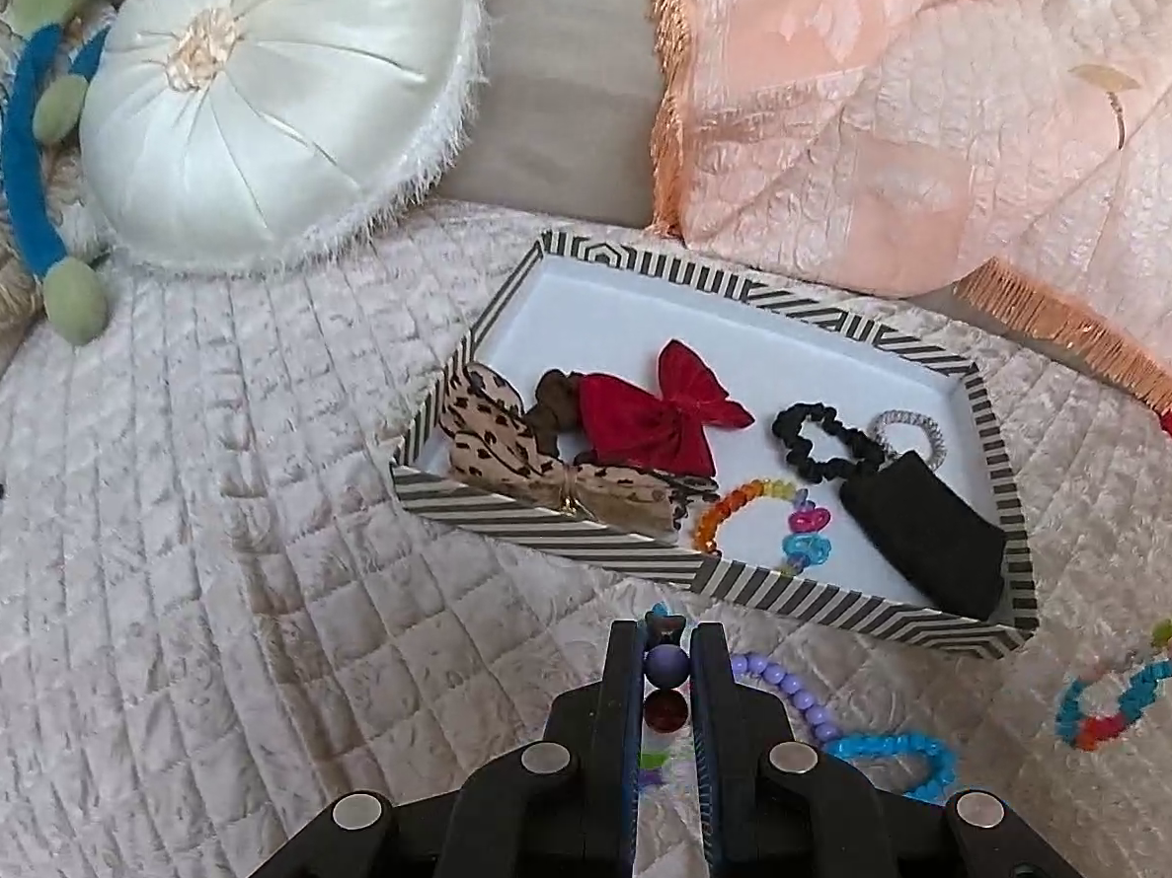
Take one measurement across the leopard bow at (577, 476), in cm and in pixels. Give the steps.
Real size ≈ 12.6 cm
Edge pixels: (441, 406), (676, 527)
Size in the image = sqrt((676 - 441)^2 + (527 - 406)^2) = 264 px
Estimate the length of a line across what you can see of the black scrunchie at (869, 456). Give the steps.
Real size ≈ 5.9 cm
Edge pixels: (779, 413), (858, 475)
Size in the image = sqrt((858 - 779)^2 + (475 - 413)^2) = 100 px
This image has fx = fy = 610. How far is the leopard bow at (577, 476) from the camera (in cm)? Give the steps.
Depth = focal length * real size / size in the image = 610 * 12.6 / 264 = 29.1 cm
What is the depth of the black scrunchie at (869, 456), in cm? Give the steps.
Depth = focal length * real size / size in the image = 610 * 5.9 / 100 = 36.0 cm
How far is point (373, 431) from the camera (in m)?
0.309
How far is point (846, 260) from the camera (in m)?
0.479
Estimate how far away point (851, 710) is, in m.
0.264
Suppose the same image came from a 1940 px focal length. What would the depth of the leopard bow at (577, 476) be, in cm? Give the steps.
Depth = focal length * real size / size in the image = 1940 * 12.6 / 264 = 92.6 cm
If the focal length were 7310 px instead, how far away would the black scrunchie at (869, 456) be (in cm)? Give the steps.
Depth = focal length * real size / size in the image = 7310 * 5.9 / 100 = 431.3 cm
